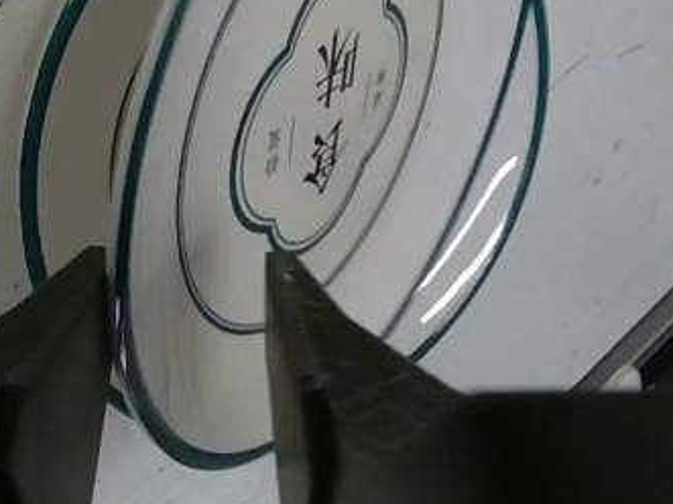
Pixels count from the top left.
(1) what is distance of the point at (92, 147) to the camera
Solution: Around 194 mm.
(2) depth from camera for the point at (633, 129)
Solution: 352 mm.
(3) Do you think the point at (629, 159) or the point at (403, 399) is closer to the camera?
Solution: The point at (403, 399) is closer to the camera.
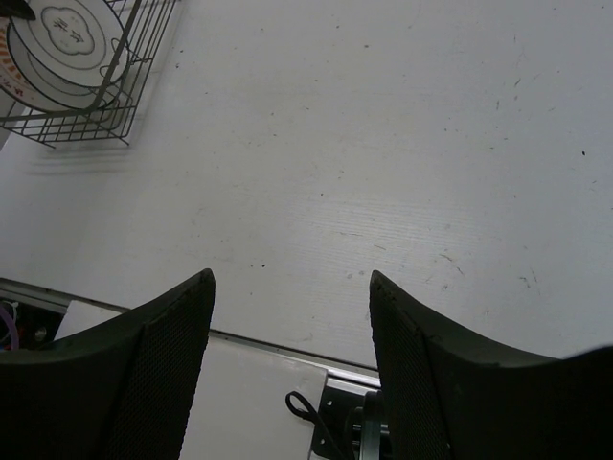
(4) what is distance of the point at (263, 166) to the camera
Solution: Around 560 mm.
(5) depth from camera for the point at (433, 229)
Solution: 463 mm.
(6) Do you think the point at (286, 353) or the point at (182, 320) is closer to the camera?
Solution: The point at (182, 320) is closer to the camera.
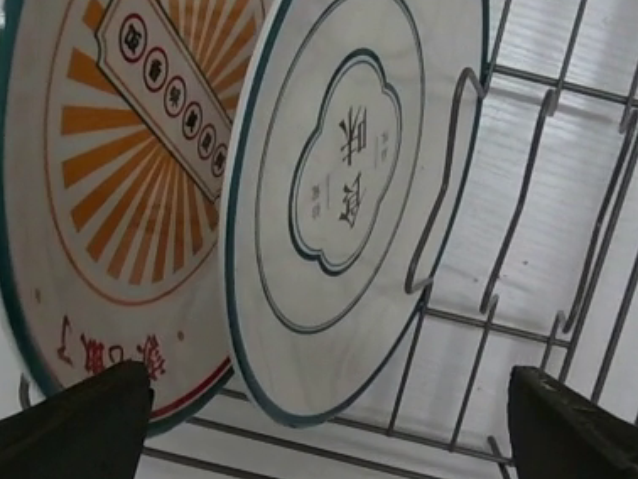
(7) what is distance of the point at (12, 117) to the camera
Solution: Around 131 mm.
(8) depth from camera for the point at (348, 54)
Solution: 203 mm.
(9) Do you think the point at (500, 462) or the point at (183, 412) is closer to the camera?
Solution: The point at (183, 412) is closer to the camera.
